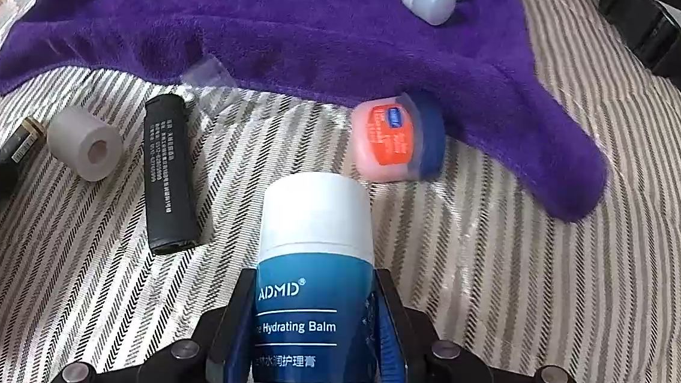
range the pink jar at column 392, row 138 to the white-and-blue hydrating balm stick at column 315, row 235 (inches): 2.2
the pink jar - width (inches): 1.4
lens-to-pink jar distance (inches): 5.3
